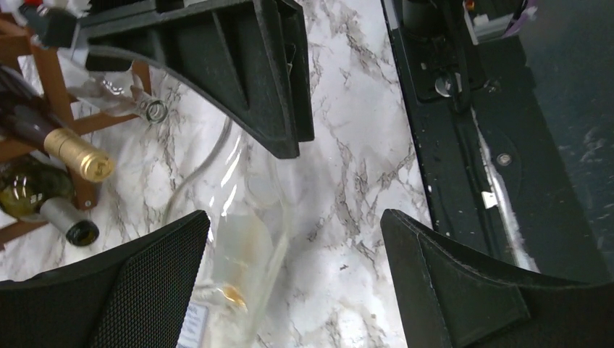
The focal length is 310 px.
### Suppose the planner flips the frame vertically. Which side, right or left, holds the wine rack at x=16, y=46?
Left

### Pulling the wine rack at x=16, y=46 toward the side edge of the photo it's farthest from: left or right?
Right

### Hooking the dark bottle at x=37, y=190 and towing it rightward across the picture would take it which way, toward the centre or away from the centre?
Toward the centre

### Which way, left or right, would I slide the gripper in a photo edit to move it toward the dark bottle at x=37, y=190?
Left

